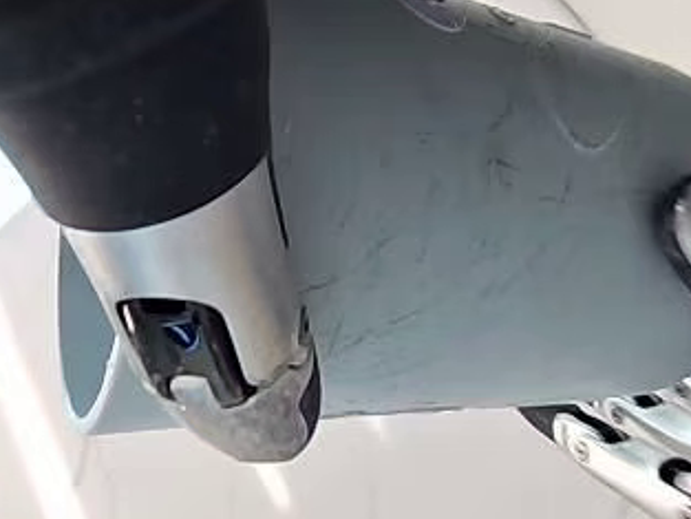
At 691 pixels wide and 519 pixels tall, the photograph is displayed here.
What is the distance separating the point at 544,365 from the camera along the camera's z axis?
129 millimetres

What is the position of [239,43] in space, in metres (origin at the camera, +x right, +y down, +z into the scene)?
(-0.010, -0.021, 0.062)

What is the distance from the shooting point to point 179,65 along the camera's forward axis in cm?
5.8

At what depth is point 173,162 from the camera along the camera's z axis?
6.4 cm

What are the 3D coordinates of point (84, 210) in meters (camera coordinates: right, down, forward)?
(-0.026, -0.005, 0.064)

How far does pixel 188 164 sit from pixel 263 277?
0.055ft

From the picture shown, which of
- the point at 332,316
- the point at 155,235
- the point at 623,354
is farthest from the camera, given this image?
the point at 623,354

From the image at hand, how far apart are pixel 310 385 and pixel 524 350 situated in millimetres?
48

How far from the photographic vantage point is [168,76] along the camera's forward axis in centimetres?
5.8

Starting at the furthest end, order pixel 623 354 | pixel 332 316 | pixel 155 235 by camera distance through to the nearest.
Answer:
pixel 623 354
pixel 332 316
pixel 155 235

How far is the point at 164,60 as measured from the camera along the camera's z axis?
5.7cm

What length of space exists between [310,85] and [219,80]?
23mm

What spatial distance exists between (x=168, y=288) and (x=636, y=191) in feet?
0.28

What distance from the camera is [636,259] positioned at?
0.12m

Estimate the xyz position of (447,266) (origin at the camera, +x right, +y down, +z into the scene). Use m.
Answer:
(0.015, 0.001, 0.105)

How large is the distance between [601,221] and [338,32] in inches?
2.23

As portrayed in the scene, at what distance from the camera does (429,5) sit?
102 mm

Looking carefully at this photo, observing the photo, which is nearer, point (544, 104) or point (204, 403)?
point (204, 403)

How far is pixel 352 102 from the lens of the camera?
0.282ft

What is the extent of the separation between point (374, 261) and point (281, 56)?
0.104 feet

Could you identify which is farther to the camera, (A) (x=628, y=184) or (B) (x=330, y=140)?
(A) (x=628, y=184)

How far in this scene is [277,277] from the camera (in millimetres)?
78
